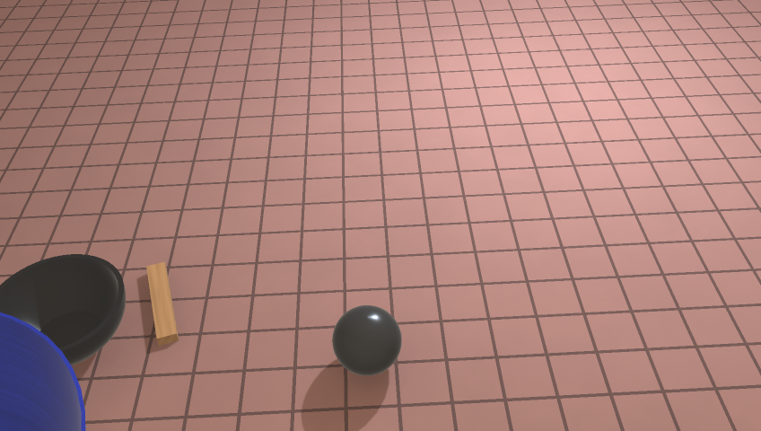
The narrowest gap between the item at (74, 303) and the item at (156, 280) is 0.8 in.
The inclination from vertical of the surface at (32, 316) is 43 deg.
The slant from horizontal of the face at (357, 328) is 23 deg.
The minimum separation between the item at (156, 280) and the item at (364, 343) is 4.2 in.
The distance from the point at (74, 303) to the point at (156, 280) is 2.2 in.
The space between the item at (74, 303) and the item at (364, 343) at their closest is 5.3 in.
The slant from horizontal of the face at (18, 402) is 70 deg.
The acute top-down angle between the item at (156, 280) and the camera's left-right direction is 71 deg.
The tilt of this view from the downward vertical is 49 deg.
